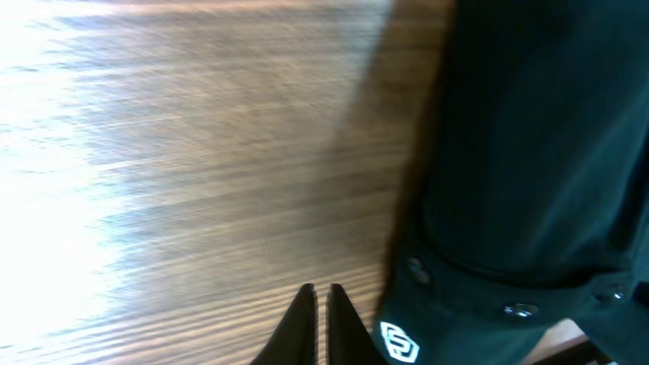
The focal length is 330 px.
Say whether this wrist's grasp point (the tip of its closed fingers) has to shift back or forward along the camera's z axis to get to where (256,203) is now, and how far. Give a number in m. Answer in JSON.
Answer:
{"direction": "forward", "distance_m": 0.041}

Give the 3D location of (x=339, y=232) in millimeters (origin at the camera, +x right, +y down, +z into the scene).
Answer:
(7, 24, 159)

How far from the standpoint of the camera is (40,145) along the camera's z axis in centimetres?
10.1

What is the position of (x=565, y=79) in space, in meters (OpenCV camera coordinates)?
(0.078, -0.034, 0.106)

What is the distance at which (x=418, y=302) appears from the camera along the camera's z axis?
0.16 m

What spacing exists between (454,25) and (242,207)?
11.0 cm

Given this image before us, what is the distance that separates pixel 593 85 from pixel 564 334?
33.8 cm

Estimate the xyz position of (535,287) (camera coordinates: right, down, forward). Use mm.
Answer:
(85, 42, 132)

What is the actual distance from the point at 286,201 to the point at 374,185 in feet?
0.14

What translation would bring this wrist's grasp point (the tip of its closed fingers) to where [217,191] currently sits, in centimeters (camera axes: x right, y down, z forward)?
(-4.1, -3.1, 3.2)

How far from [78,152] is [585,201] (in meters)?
0.18

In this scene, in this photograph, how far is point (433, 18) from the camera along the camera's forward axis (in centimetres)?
12.3

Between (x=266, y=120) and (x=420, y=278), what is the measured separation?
99 mm

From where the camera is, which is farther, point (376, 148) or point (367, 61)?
point (376, 148)

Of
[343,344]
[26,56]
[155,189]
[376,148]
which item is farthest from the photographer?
[376,148]

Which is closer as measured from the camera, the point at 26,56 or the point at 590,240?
the point at 26,56

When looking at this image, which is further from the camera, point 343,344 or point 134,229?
point 134,229

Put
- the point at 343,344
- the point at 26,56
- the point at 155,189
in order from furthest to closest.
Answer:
1. the point at 155,189
2. the point at 26,56
3. the point at 343,344

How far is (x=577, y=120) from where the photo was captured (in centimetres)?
10.8

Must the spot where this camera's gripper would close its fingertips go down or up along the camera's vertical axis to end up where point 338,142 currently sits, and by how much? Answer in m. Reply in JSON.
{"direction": "up", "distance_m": 0.050}

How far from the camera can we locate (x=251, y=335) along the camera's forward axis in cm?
17.4

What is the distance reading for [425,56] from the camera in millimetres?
130

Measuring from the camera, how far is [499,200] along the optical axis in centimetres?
12.4

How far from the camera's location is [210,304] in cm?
15.4

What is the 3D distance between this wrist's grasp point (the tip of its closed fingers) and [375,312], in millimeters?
120

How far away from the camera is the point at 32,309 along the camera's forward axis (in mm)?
126

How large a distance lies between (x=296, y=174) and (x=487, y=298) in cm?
9.5
